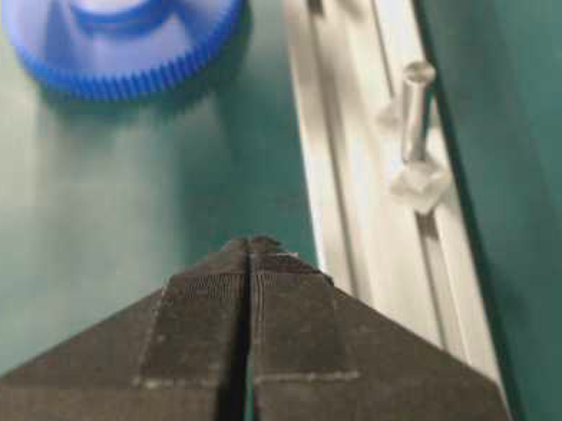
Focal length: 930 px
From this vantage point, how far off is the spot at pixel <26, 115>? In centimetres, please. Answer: 45.8
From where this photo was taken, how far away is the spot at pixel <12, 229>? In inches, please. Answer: 16.7
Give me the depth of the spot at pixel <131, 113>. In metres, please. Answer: 0.452
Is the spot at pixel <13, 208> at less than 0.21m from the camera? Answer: Nope
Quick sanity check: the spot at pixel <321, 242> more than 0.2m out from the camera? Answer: Yep
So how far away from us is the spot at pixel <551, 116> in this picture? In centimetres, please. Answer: 42.8
